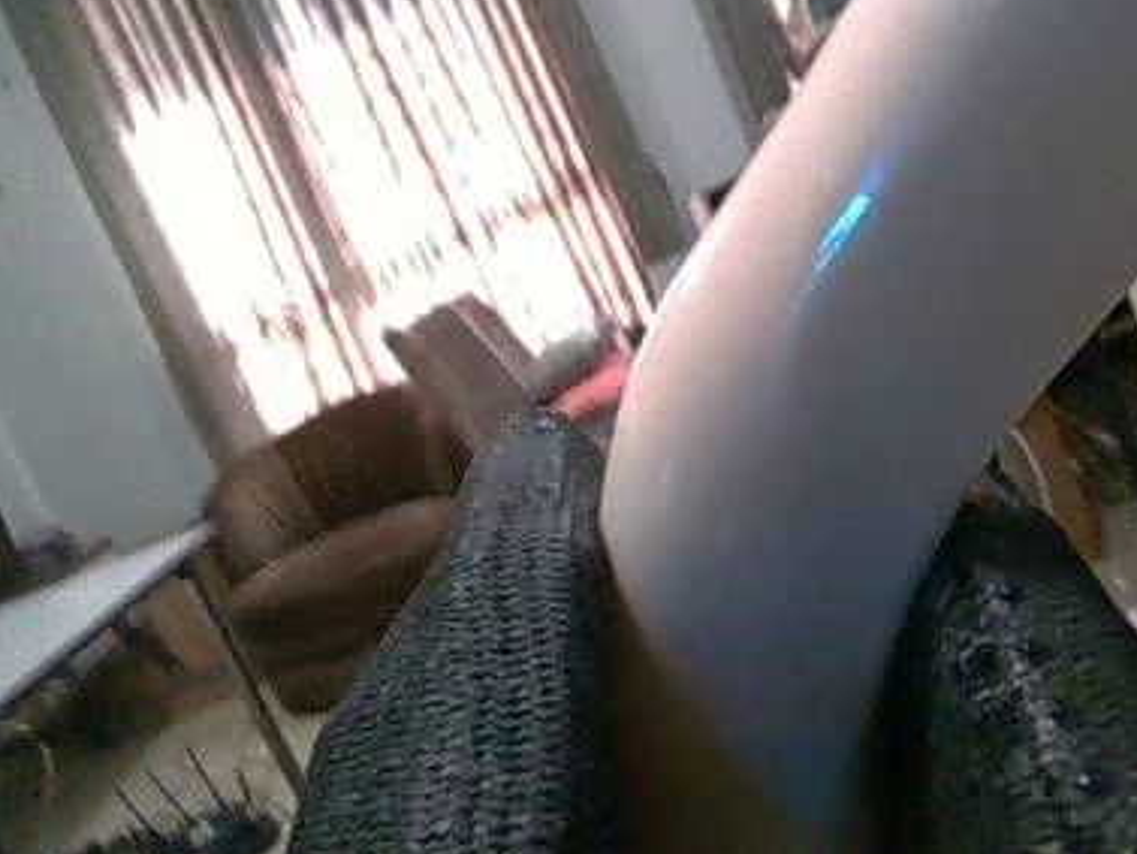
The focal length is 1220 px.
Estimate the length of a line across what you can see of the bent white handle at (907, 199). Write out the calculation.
Real size: about 2.3 cm
Edge pixels: (782, 119), (1094, 320)
Size in the image = sqrt((1094 - 782)^2 + (320 - 119)^2) = 371 px
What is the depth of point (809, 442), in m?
0.07
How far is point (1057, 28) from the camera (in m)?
0.07
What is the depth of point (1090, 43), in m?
0.07
